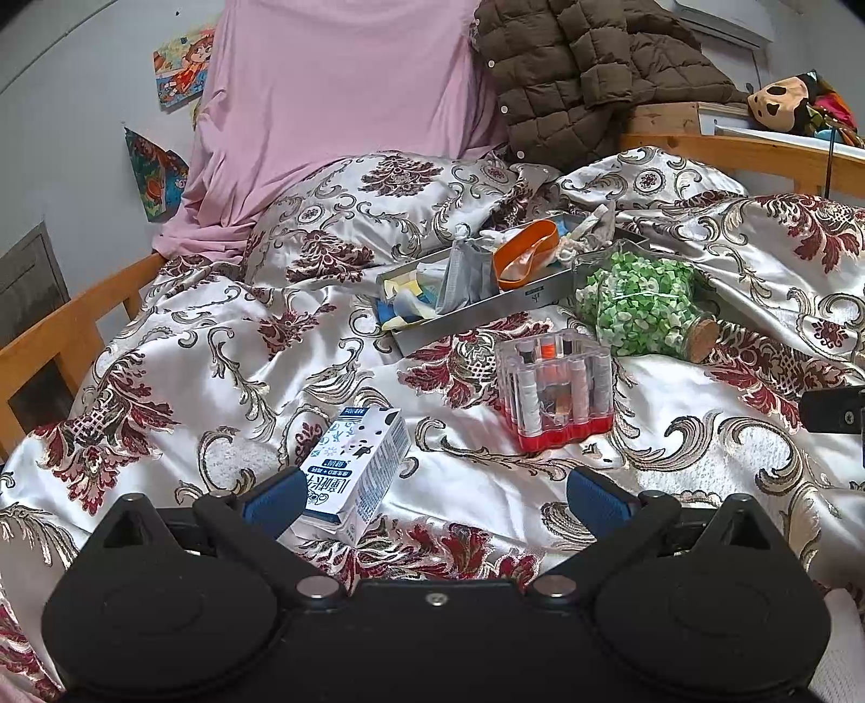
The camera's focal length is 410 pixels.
**Is the measured width of the small milk carton @ (x=357, y=468) above 3 centimetres? Answer yes or no.**
yes

**is the grey metal tray @ (x=486, y=311) down or up from the small milk carton @ (x=357, y=468) in the photo? one word answer**
up

**Going from the grey cloth pouch @ (x=465, y=276) to the grey metal tray @ (x=486, y=311), what are the camera-frame left/right, up/down and forward/back distances?**
right: 2.5 centimetres; down: 3.8 centimetres; forward: 1.0 centimetres

**Seen from the camera, does the small milk carton @ (x=357, y=468) have to move closer or farther to get over to the grey cloth pouch?**
farther

